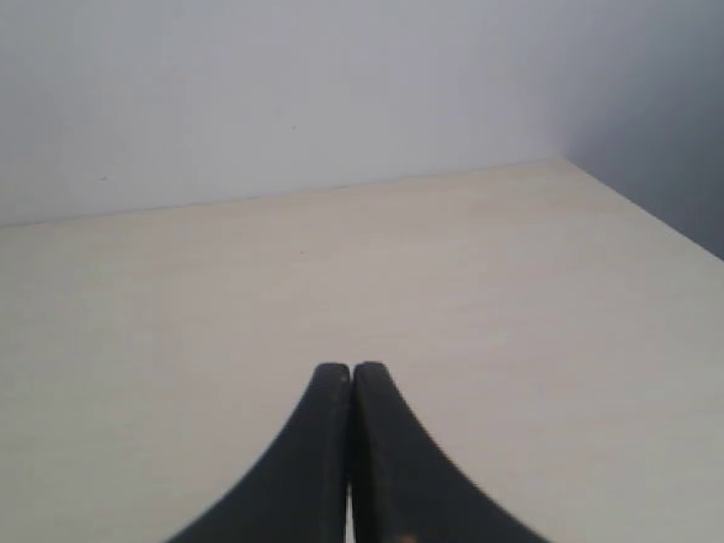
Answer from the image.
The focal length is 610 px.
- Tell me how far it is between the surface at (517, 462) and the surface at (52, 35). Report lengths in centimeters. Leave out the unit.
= 54.7
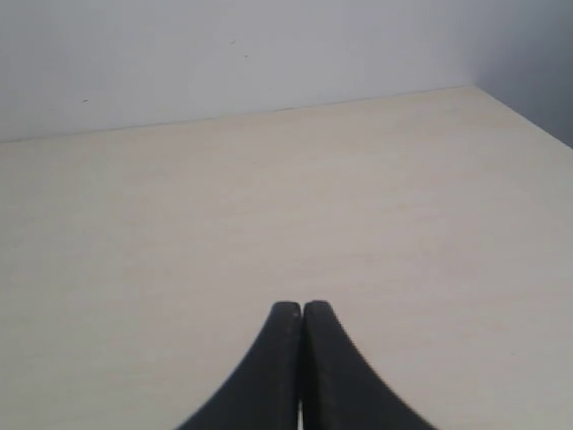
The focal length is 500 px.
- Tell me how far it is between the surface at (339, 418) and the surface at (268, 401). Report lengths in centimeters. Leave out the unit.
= 1.1
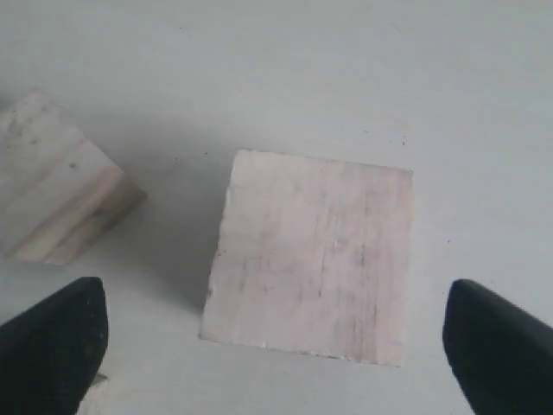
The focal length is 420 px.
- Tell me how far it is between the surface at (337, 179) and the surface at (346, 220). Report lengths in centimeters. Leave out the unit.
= 1.8
